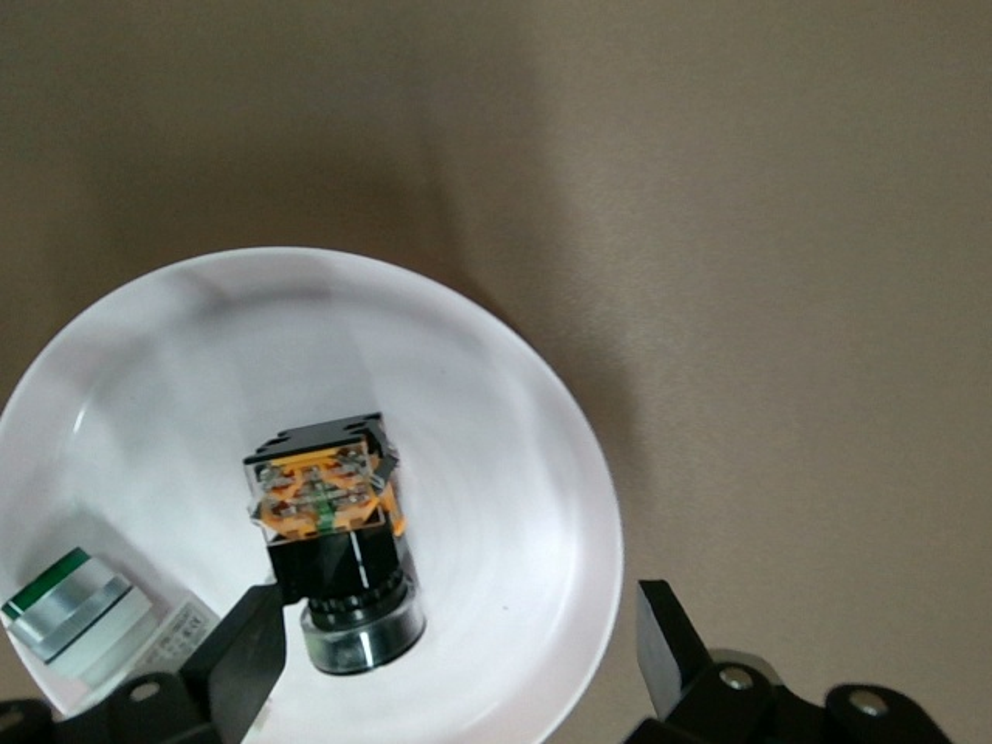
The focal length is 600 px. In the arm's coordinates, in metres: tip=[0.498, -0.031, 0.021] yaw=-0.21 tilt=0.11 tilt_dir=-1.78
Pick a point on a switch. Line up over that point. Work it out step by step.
Switch: pixel (329, 527)
Where the gripper would land: (464, 540)
Offset right in the image: about -0.035 m
Offset up in the image: about 0.019 m
Image right, in the arm's axes = (cos(yaw), sin(yaw)) = (cos(-0.21), sin(-0.21)) = (0.978, -0.208)
Image up, in the arm's axes = (-sin(yaw), cos(yaw)) = (0.208, 0.978)
Move = offset right * image right + offset up * image up = -0.035 * (0.978, -0.208) + 0.019 * (0.208, 0.978) = (-0.030, 0.026) m
Goal = tip + move = (0.498, -0.031) + (-0.030, 0.026) = (0.468, -0.005) m
Distance to move = sqrt((-0.030)^2 + 0.026^2) = 0.040 m
Lined up to begin with (within 0.02 m)? 0.040 >= 0.02, so no
